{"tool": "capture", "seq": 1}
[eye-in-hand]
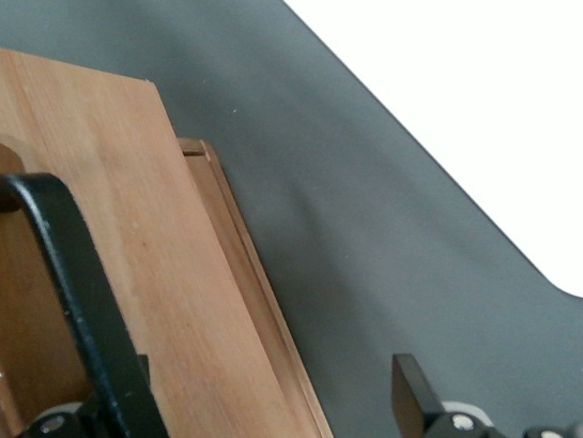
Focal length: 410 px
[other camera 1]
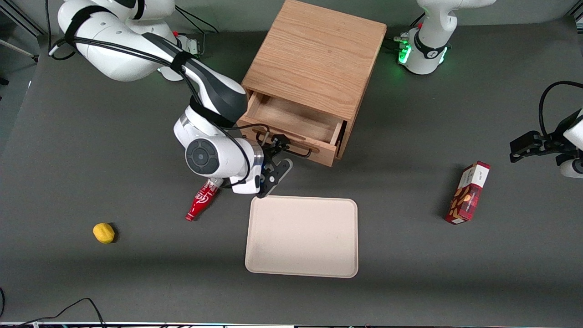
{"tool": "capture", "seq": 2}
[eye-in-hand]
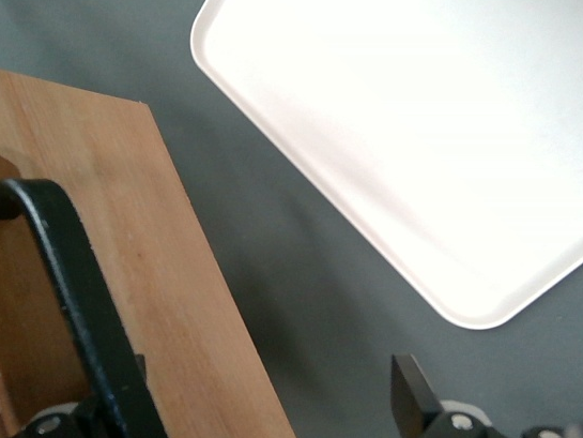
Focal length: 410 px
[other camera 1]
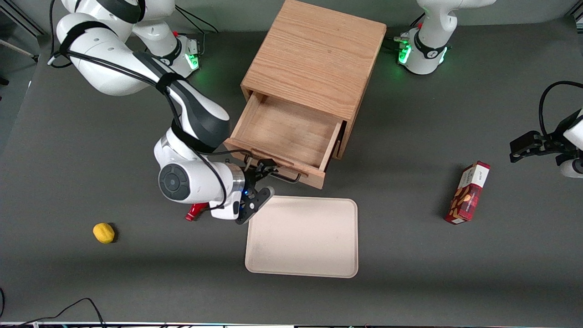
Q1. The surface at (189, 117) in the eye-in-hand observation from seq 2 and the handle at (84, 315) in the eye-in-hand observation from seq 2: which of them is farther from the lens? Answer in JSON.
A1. {"value": "surface at (189, 117) in the eye-in-hand observation from seq 2"}

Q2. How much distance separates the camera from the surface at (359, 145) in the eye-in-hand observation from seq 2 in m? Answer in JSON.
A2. {"value_m": 0.343}

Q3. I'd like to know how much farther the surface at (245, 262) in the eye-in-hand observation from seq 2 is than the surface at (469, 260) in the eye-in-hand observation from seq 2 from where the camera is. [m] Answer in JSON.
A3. {"value_m": 0.097}

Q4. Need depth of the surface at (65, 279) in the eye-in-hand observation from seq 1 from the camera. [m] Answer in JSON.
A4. {"value_m": 0.110}

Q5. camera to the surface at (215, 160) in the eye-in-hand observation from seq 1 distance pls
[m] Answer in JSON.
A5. {"value_m": 0.414}

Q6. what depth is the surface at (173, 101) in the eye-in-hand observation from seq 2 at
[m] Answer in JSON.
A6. {"value_m": 0.429}

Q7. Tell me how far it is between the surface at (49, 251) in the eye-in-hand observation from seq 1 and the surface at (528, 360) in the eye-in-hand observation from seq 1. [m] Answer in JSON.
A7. {"value_m": 0.335}

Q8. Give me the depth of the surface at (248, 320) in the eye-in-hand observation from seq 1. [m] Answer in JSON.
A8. {"value_m": 0.223}

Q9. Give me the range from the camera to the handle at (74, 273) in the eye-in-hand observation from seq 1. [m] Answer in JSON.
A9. {"value_m": 0.112}

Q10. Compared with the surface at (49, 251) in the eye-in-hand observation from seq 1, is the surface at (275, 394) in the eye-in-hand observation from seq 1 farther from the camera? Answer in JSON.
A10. {"value": true}

